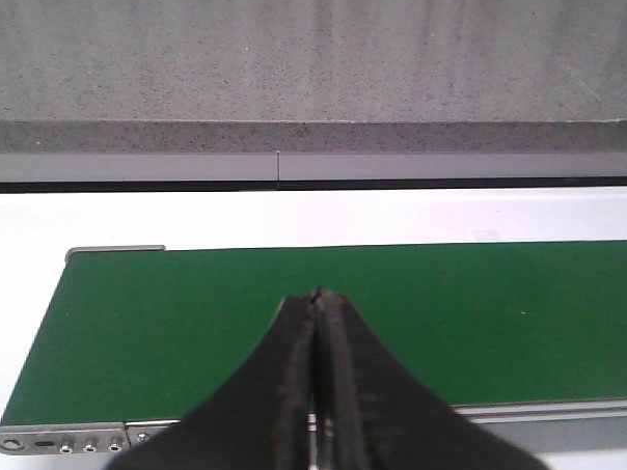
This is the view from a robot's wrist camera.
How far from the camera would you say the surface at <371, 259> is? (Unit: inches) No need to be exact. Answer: I'd estimate 17 in.
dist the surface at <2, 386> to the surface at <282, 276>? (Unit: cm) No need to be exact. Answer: That's roughly 23 cm.
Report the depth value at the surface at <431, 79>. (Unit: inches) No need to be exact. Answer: The depth is 24 in.
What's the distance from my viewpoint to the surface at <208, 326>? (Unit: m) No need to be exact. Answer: Close to 0.37 m.
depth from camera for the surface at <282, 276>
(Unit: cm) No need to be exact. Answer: Close to 41 cm.
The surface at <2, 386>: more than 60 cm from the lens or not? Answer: no
